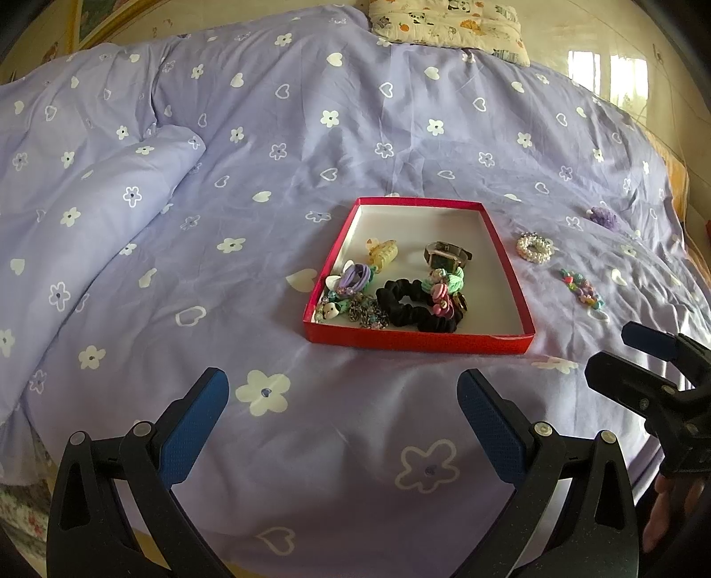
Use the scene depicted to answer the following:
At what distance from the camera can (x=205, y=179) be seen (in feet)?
1.82

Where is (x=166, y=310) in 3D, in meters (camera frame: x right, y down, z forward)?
(-0.213, 0.021, 0.282)

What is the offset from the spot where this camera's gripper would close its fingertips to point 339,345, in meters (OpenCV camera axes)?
(-0.002, 0.013, 0.115)

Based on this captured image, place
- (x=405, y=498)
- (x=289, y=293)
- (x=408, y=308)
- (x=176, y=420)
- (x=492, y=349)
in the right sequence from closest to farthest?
(x=176, y=420)
(x=405, y=498)
(x=492, y=349)
(x=408, y=308)
(x=289, y=293)

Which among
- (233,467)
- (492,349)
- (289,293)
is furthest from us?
(289,293)

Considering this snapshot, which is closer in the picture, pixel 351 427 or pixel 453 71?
pixel 351 427

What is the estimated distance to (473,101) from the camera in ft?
1.61

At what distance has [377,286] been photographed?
307mm

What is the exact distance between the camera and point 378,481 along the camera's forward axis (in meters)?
0.14

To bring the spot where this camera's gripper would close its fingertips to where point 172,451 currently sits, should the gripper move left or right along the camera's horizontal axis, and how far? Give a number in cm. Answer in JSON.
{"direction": "left", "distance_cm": 4.8}

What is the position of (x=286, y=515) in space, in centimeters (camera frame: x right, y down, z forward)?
(-3.5, 14.0, 12.8)

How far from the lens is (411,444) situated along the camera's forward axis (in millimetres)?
152

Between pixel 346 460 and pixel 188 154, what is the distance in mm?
696

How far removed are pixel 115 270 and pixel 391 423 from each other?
0.47m

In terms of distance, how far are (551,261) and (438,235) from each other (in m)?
0.18

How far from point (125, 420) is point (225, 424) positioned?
112 mm

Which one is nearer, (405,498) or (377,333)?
(405,498)

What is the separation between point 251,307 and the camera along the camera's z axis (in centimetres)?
28.4

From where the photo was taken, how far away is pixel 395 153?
0.54 meters

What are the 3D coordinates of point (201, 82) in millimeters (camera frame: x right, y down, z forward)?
(-365, -546, 482)

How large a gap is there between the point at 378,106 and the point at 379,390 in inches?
22.55

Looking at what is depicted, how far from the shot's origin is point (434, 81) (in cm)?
47.8

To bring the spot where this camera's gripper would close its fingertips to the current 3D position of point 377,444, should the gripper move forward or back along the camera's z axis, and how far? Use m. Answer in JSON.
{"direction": "forward", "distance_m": 0.027}

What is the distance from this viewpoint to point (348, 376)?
215 mm

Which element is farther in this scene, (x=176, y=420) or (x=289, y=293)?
(x=289, y=293)

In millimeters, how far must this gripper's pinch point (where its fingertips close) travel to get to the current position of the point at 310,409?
82

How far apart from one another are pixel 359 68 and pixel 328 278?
1.683 ft
